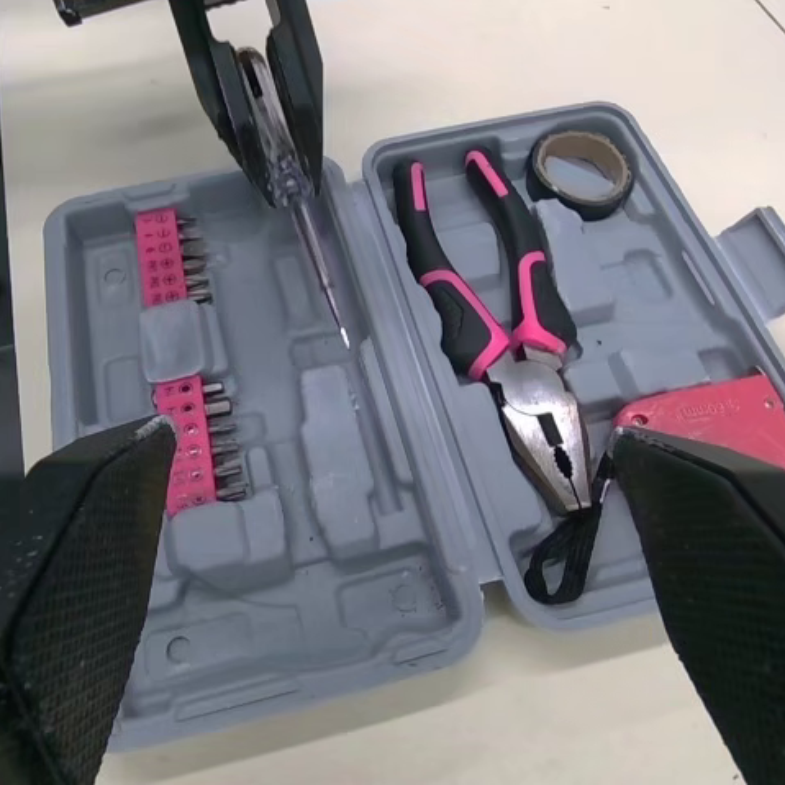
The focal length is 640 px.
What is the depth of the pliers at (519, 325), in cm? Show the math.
True size ≈ 4.8 cm
Endpoints: (444, 352), (566, 309)
Size in the image = √((566 - 444)² + (352 - 309)²) = 129 px
Depth = focal length · true size / size in the image = 640 · 4.8 / 129 = 23.8 cm
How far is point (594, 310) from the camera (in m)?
0.234
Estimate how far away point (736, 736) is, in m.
0.073
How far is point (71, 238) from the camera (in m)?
0.255
